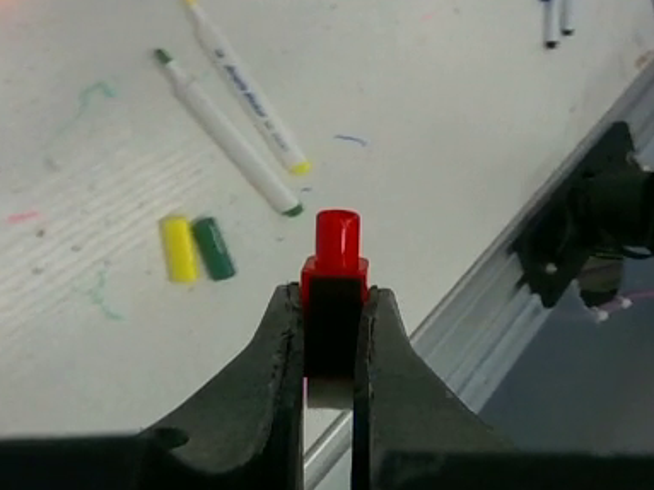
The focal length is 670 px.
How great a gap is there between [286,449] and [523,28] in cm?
49.6

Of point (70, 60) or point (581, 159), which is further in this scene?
point (581, 159)

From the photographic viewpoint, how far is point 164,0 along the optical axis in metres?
0.315

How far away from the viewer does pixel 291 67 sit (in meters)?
0.364

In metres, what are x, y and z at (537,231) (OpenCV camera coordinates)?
(0.163, -0.010, 0.507)

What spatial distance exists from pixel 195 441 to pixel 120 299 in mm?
254

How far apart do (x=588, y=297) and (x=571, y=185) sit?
0.106 m

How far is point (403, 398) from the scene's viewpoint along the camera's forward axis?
0.089 metres

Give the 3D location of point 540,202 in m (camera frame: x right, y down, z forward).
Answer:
(0.172, -0.034, 0.524)

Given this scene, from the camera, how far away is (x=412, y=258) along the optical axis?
1.440 ft

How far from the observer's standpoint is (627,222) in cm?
50.1

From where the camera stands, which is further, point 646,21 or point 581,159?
point 646,21

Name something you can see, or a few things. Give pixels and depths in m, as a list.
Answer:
- red cap [337, 245]: 0.131 m

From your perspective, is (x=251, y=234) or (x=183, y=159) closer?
(x=183, y=159)

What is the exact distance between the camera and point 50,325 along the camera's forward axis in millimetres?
298

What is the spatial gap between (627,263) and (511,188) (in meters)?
0.200

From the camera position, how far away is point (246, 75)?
1.107 ft

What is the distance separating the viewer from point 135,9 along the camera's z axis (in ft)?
1.009
